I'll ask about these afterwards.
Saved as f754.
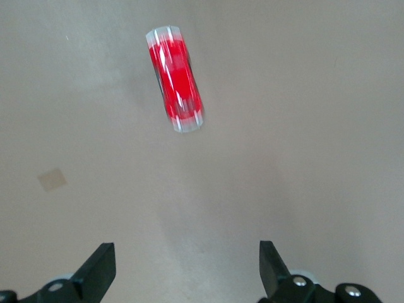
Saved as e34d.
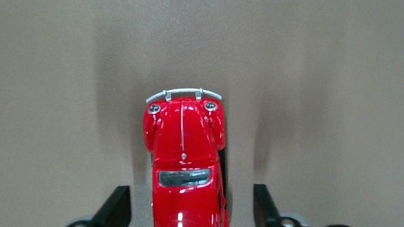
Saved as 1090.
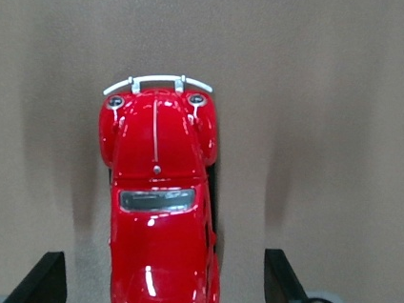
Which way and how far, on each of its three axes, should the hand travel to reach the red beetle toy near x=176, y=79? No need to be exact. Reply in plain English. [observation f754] 23 mm to the left, 140 mm up and 141 mm forward, relative to the hand.
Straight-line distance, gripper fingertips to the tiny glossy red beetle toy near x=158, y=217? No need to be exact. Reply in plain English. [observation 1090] It's 43 mm.
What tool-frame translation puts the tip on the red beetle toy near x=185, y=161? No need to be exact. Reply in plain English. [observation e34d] The red beetle toy near x=185, y=161 is 2 mm to the left, 31 mm up and 28 mm back.
